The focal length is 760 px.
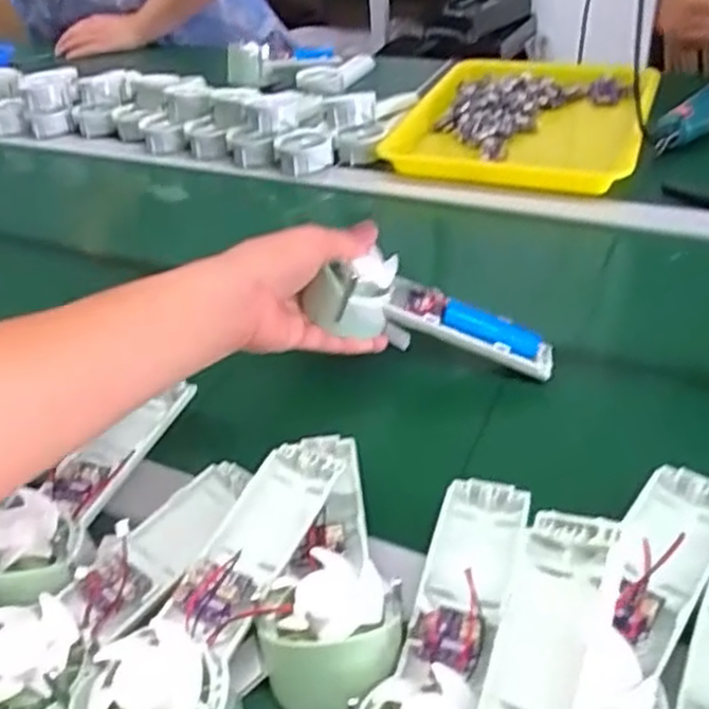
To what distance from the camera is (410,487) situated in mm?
513

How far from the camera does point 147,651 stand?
319mm

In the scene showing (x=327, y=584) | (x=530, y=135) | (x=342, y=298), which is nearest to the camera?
(x=327, y=584)

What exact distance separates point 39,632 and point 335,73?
81.3 cm

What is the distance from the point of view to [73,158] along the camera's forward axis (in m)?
0.910

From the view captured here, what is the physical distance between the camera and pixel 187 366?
0.412 metres

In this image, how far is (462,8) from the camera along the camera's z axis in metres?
1.823

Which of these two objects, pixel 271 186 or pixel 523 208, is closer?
pixel 523 208

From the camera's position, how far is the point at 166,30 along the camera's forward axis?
128.9 centimetres

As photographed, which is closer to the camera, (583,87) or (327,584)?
(327,584)

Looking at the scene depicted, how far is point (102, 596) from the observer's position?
0.367m

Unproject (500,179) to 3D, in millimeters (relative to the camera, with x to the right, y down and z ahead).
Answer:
(133, -161, 702)

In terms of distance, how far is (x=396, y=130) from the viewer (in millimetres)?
830

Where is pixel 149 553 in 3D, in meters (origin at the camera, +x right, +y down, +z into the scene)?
(-0.107, 0.104, 0.397)

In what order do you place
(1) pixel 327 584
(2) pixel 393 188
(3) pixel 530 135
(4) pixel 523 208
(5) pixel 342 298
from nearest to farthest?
(1) pixel 327 584 → (5) pixel 342 298 → (4) pixel 523 208 → (2) pixel 393 188 → (3) pixel 530 135

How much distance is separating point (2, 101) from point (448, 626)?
920mm

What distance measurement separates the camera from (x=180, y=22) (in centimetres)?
126.6

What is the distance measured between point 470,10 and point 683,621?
1755 millimetres

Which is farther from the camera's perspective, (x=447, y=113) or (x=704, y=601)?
(x=447, y=113)

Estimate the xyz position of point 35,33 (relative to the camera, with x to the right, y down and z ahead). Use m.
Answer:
(-0.573, -0.578, 1.307)

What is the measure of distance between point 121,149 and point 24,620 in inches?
27.31

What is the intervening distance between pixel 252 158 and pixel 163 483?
46.9 cm

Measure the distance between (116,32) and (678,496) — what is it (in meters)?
1.162
